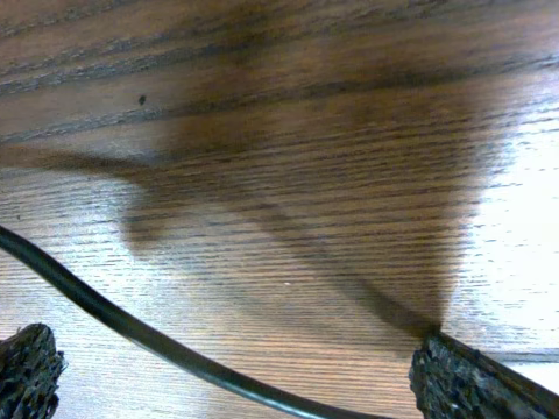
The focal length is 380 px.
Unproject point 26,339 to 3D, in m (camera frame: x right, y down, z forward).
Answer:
(-0.056, 0.029, 0.077)

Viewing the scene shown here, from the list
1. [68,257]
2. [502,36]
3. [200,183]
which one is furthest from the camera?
[68,257]

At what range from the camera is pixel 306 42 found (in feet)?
0.211

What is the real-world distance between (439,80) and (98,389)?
0.523ft

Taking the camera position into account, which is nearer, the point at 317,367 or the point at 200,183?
the point at 200,183

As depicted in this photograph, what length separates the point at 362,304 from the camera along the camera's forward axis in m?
0.097

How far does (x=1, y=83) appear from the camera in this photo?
0.076 m

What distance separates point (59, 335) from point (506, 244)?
0.455 feet

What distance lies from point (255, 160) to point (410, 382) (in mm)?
80

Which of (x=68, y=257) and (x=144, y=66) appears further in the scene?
(x=68, y=257)

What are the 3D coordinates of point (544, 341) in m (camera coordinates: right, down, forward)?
(0.061, 0.031, 0.094)

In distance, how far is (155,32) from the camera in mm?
66

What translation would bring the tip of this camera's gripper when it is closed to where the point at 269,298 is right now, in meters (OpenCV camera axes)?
(0.007, -0.011, 0.006)

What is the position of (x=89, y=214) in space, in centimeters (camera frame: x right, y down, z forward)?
(-4.9, 0.1, 9.3)

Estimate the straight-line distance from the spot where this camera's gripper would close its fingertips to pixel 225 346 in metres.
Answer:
0.024

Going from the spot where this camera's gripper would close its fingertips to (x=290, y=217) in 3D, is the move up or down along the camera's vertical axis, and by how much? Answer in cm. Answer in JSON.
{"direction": "up", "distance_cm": 3.3}

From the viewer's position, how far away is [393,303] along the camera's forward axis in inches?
3.73

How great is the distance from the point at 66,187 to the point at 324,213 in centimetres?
6.3

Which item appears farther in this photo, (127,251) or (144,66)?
(127,251)

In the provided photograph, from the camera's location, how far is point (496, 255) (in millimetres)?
83

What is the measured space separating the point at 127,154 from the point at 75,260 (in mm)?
44

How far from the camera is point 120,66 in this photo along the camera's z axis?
7.0cm

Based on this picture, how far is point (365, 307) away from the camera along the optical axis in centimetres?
9.7

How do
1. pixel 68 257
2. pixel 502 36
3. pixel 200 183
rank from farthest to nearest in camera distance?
pixel 68 257, pixel 200 183, pixel 502 36

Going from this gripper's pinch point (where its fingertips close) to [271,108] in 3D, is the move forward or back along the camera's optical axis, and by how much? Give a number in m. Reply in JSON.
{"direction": "back", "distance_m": 0.023}

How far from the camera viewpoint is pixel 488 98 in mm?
66
